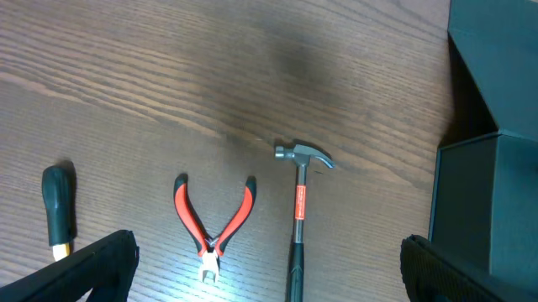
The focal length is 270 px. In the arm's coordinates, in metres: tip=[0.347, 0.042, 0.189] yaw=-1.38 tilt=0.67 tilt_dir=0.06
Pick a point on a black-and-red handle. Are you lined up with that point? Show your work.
Black-and-red handle: pixel (241, 215)
Going straight down, the gripper lands at: (250, 222)
Gap right in the picture ~ -0.010 m
Gap up in the picture ~ 0.007 m
Picture right, in the arm's axes = (cos(yaw), sin(yaw)) = (cos(-1.38), sin(-1.38)) = (0.190, -0.982)
Picture up, in the arm's axes = (-sin(yaw), cos(yaw)) = (0.982, 0.190)
Move = gap right * picture right + gap up * picture up = -0.010 * (0.190, -0.982) + 0.007 * (0.982, 0.190) = (0.005, 0.011) m
Goal = tip + move = (0.347, 0.042) + (0.005, 0.011) = (0.352, 0.053) m
Length of the move = sqrt(0.005**2 + 0.011**2) = 0.012 m
Lined up (within 0.02 m)? 0.012 < 0.02, so yes
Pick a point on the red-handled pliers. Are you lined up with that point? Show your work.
Red-handled pliers: pixel (210, 246)
Going straight down, the gripper lands at: (250, 222)
Gap right in the picture ~ -0.040 m
Gap up in the picture ~ -0.024 m
Picture right, in the arm's axes = (cos(yaw), sin(yaw)) = (cos(-1.38), sin(-1.38)) = (0.190, -0.982)
Picture up, in the arm's axes = (-sin(yaw), cos(yaw)) = (0.982, 0.190)
Move = gap right * picture right + gap up * picture up = -0.040 * (0.190, -0.982) + (-0.024) * (0.982, 0.190) = (-0.031, 0.035) m
Goal = tip + move = (0.347, 0.042) + (-0.031, 0.035) = (0.316, 0.077) m
Length of the move = sqrt((-0.031)**2 + 0.035**2) = 0.047 m
Lined up (within 0.02 m)? 0.047 >= 0.02, so no
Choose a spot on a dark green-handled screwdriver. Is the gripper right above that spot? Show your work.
Dark green-handled screwdriver: pixel (56, 181)
Going straight down, the gripper lands at: (250, 222)
Gap right in the picture ~ -0.189 m
Gap up in the picture ~ 0.037 m
Picture right, in the arm's axes = (cos(yaw), sin(yaw)) = (cos(-1.38), sin(-1.38)) = (0.190, -0.982)
Picture up, in the arm's axes = (-sin(yaw), cos(yaw)) = (0.982, 0.190)
Move = gap right * picture right + gap up * picture up = -0.189 * (0.190, -0.982) + 0.037 * (0.982, 0.190) = (0.000, 0.193) m
Goal = tip + move = (0.347, 0.042) + (0.000, 0.193) = (0.347, 0.235) m
Length of the move = sqrt(0.000**2 + 0.193**2) = 0.193 m
Lined up (within 0.02 m)? 0.193 >= 0.02, so no
